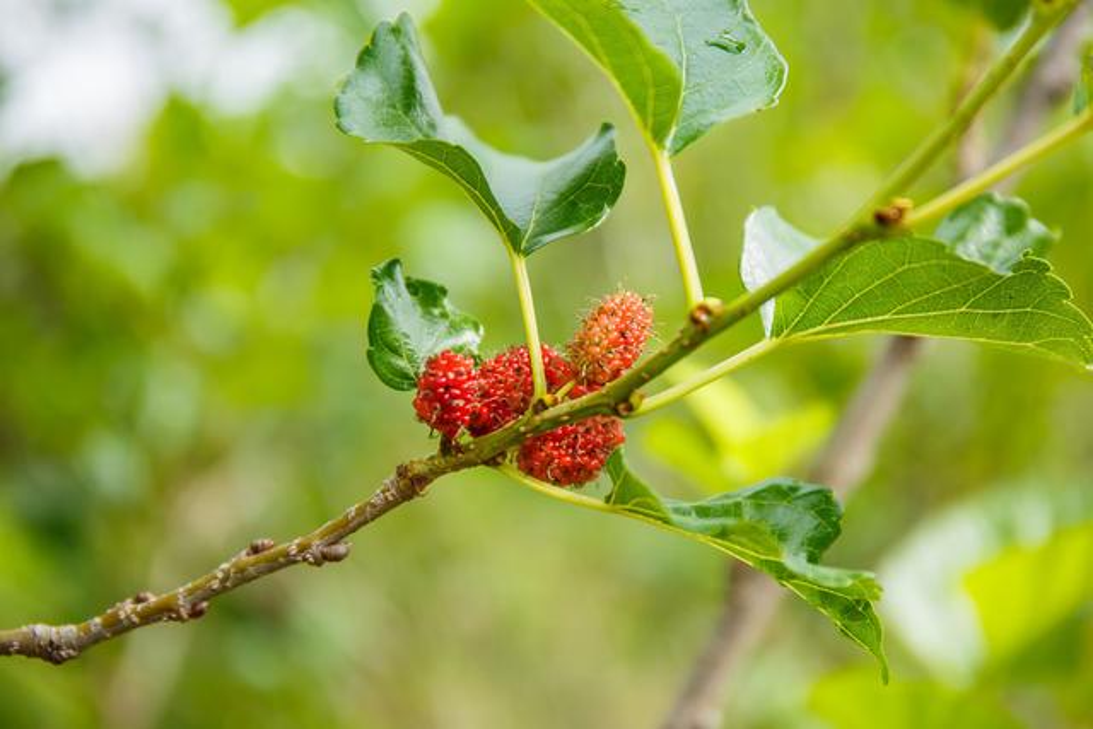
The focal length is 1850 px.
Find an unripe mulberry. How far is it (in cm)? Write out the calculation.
Pixel: (571, 451)
Endpoints: (520, 468), (624, 434)
Span in the image = √((624 - 520)² + (468 - 434)²) = 109 px
Actual span ≈ 1.9 cm
Depth = focal length · actual span / span in the image = 1850 · 1.9 / 109 = 32.2 cm
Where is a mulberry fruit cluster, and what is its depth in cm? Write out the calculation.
Pixel: (514, 388)
Endpoints: (431, 427), (639, 355)
Span in the image = √((639 - 431)² + (427 - 355)²) = 220 px
Actual span ≈ 3.9 cm
Depth = focal length · actual span / span in the image = 1850 · 3.9 / 220 = 32.8 cm
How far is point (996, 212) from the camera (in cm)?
35.3
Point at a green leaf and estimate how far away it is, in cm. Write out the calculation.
Pixel: (923, 289)
Endpoints: (742, 268), (1090, 323)
Span in the image = √((1090 - 742)² + (323 - 268)²) = 352 px
Actual span ≈ 6.1 cm
Depth = focal length · actual span / span in the image = 1850 · 6.1 / 352 = 32.1 cm
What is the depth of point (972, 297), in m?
0.317
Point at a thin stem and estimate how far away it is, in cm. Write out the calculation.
Pixel: (677, 226)
Endpoints: (654, 144), (697, 304)
Span in the image = √((697 - 654)² + (304 - 144)²) = 166 px
Actual span ≈ 2.9 cm
Depth = focal length · actual span / span in the image = 1850 · 2.9 / 166 = 32.3 cm
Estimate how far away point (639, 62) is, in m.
0.315
